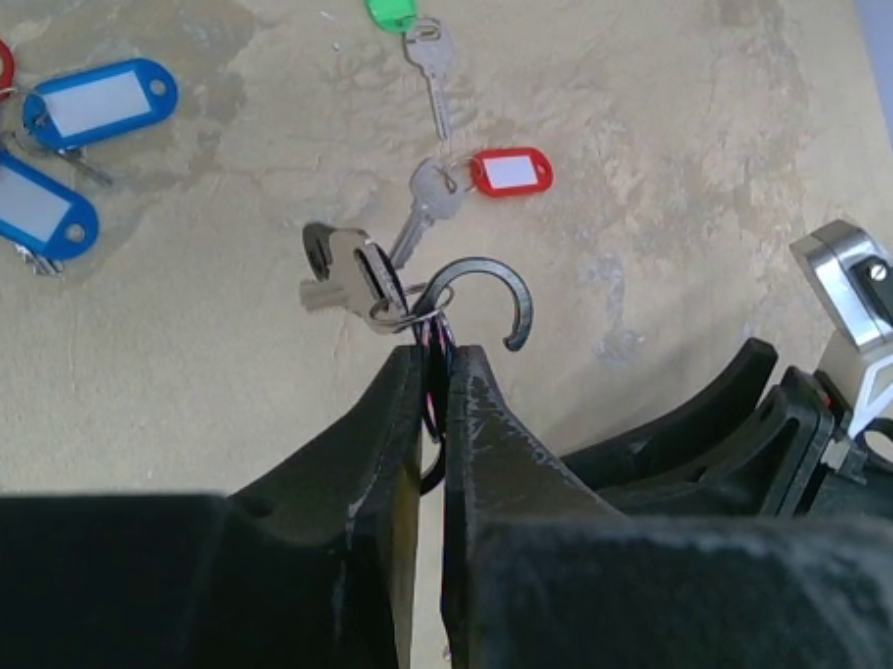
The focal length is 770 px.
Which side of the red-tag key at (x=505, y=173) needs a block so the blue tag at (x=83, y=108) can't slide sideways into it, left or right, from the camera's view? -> left
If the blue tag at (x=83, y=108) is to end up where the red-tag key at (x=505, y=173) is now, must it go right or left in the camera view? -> right
